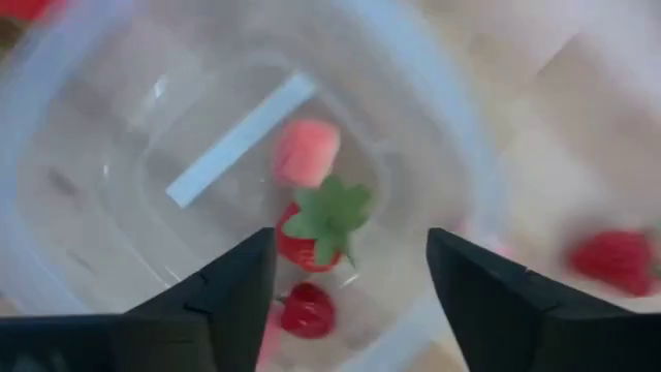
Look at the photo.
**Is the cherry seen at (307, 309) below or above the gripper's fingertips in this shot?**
Below

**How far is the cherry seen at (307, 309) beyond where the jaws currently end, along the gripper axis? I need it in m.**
~0.033m

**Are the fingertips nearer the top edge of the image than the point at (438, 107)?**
No

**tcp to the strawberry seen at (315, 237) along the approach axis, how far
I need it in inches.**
~1.4in

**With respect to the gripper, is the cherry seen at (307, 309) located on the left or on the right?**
Left

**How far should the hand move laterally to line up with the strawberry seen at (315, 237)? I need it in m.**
0.017m to the left

